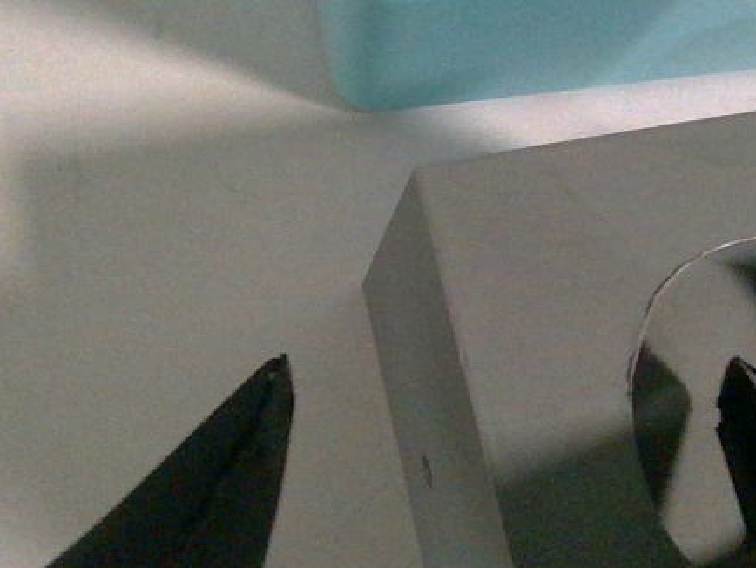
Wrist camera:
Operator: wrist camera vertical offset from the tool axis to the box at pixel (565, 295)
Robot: 1.6 centimeters up.
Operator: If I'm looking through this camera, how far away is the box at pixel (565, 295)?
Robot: About 9.0 centimeters.
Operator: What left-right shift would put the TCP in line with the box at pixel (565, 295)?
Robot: 0.9 centimeters to the right.
